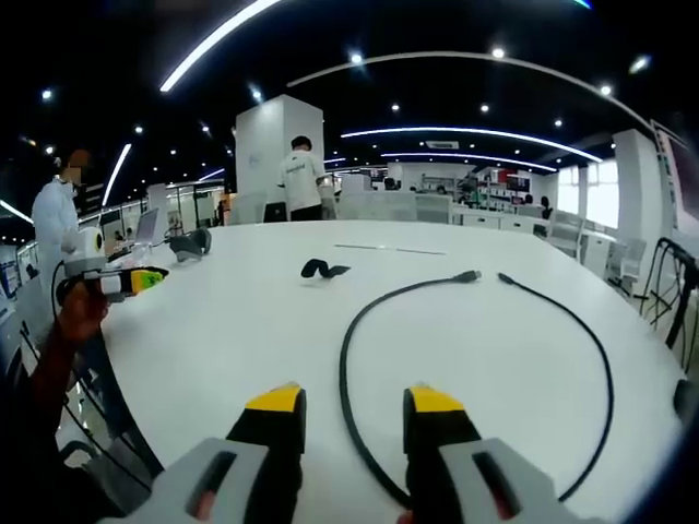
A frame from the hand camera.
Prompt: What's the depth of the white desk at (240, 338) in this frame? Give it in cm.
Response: ~21.5 cm.

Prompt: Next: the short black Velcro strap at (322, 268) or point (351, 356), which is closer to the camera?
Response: Point (351, 356).

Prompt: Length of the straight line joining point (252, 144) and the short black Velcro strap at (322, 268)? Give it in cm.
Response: ~315.4 cm.

